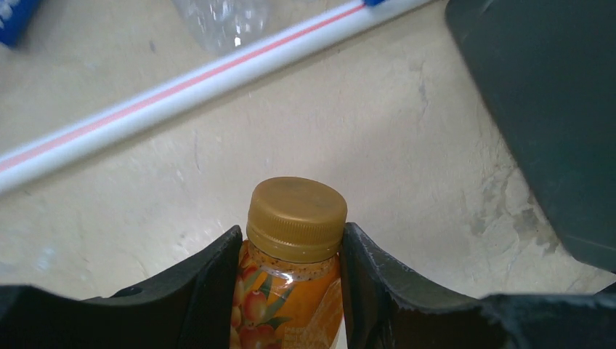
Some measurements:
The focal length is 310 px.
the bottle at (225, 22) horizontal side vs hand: left
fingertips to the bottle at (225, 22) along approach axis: 0.20 meters
